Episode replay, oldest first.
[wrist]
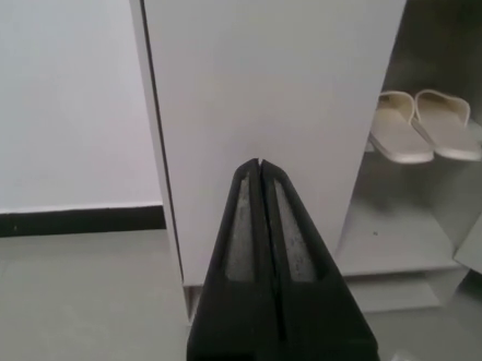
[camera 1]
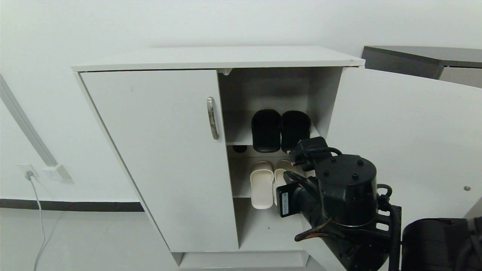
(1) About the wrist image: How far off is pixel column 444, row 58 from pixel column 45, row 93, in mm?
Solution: Roughly 703 millimetres.
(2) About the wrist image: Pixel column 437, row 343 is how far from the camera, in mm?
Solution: Roughly 642 millimetres.
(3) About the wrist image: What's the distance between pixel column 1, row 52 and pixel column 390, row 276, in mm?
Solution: Roughly 807 millimetres.
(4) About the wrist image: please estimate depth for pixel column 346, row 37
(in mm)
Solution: Roughly 339 millimetres.
